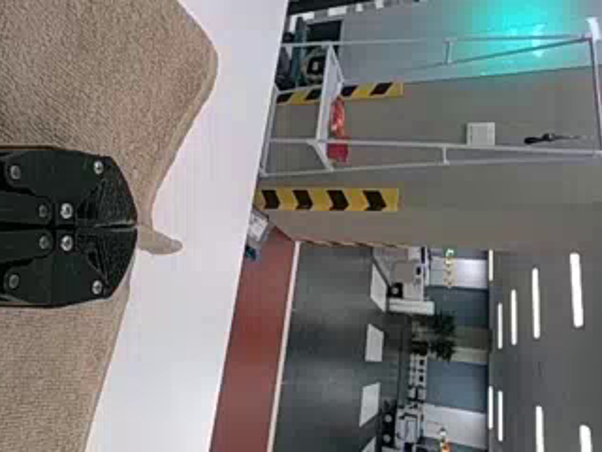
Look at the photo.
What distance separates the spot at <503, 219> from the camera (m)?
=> The spot at <503, 219> sits about 2.03 metres away.
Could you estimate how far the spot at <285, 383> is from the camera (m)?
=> Roughly 3.08 metres.
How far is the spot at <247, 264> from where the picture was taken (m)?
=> Depth: 2.41 metres.
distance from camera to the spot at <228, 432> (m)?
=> 2.30 metres, roughly.
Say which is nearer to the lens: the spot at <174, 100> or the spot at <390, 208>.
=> It looks like the spot at <174, 100> is nearer.
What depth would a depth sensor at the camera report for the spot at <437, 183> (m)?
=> 1.99 metres.
